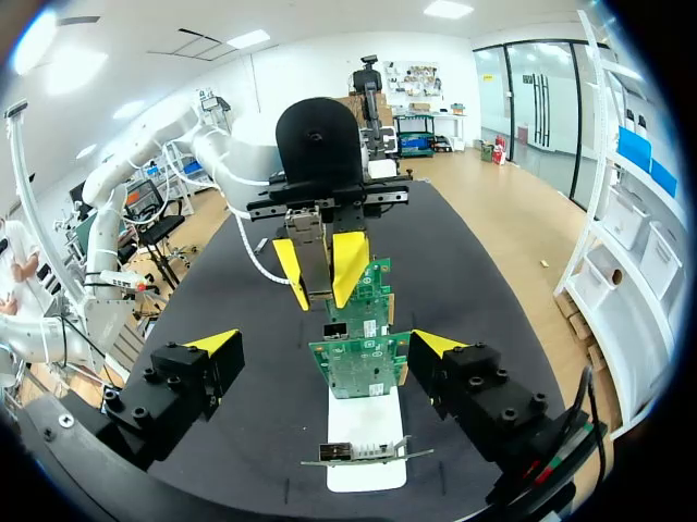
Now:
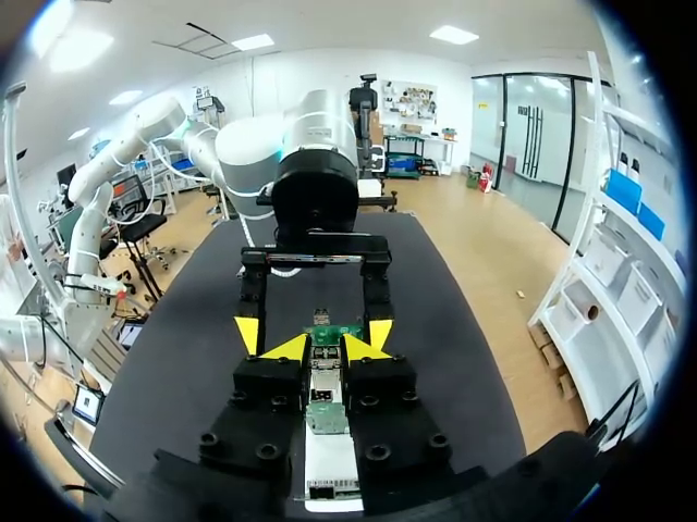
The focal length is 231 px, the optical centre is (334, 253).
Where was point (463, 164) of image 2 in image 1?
[475, 139]
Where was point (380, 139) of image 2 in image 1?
[390, 120]
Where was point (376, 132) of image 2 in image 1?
[384, 113]
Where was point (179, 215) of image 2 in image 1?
[197, 215]
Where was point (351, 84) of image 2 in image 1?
[353, 68]
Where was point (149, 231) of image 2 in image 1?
[168, 231]
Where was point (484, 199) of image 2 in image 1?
[499, 172]
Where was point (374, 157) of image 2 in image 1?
[385, 138]
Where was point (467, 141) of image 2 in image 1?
[477, 115]
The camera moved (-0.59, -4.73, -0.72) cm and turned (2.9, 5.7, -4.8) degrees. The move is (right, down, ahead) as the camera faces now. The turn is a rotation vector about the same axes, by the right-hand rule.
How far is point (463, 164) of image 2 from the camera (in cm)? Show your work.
Same point in image 1: (475, 139)
Lens distortion: too large to triangulate
Depth by eye ≈ 377.2 cm
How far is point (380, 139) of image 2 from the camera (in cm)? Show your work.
Same point in image 1: (390, 120)
Lens distortion: too large to triangulate
Depth by eye ≈ 259.9 cm
